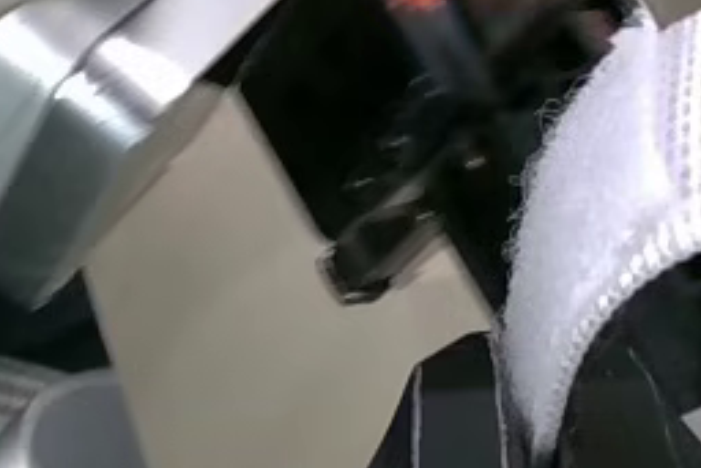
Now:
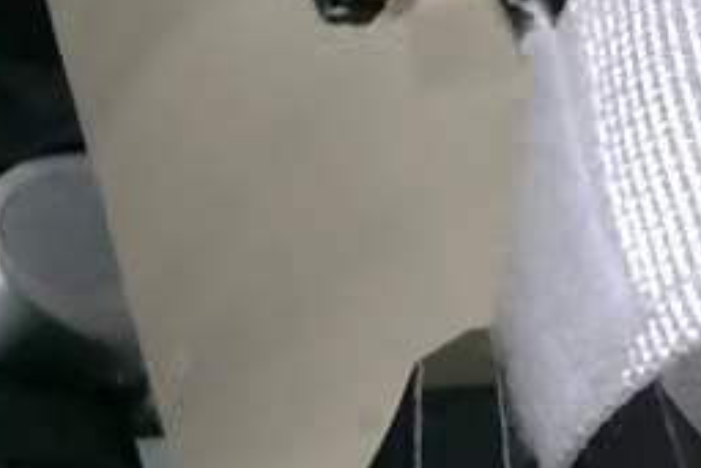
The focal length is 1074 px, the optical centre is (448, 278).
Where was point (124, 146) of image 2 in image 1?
[165, 404]
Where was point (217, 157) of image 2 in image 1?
[247, 418]
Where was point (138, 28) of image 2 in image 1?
[171, 299]
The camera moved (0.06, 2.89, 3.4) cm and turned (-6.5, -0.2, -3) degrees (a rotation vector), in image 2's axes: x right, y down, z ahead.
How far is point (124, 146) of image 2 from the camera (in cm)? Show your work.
Match in image 1: (165, 404)
Lens distortion: small
Corrected for the turn = (165, 404) rotated by (6.5, 0.2, 3) degrees = (168, 267)
Shift in y = 267 - 146 = 121 px
Pixels from centre = 267 - 278 = -11 px
Depth = (focal length * move down - pixels from centre * move ahead) / shift = (1074 * 2.89 - (-11) * 3.4) / 121 = (3103.86 - (-37.4)) / 121 = 3141.26 / 121 = 26.0 cm
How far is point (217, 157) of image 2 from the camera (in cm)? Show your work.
Match in image 1: (247, 418)
Lens distortion: small
Corrected for the turn = (247, 418) rotated by (6.5, 0.2, 3) degrees = (249, 285)
Shift in y = 285 - 157 = 128 px
Pixels from centre = 285 - 278 = 7 px
Depth = (focal length * move down - pixels from centre * move ahead) / shift = (1074 * 2.89 - 7 * 3.4) / 128 = (3103.86 - 23.8) / 128 = 3080.06 / 128 = 24.1 cm
